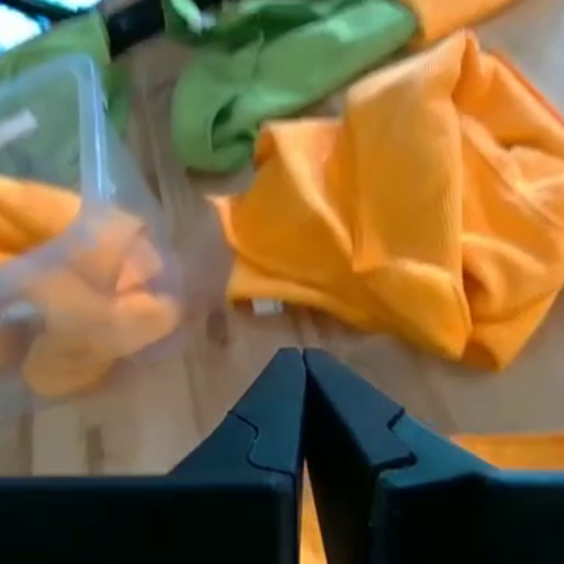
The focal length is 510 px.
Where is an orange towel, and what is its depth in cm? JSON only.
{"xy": [408, 224], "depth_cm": 31.6}
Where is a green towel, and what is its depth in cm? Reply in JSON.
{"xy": [285, 49], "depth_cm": 47.0}
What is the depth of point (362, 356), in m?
0.32
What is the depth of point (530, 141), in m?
0.34
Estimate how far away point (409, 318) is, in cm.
28.7
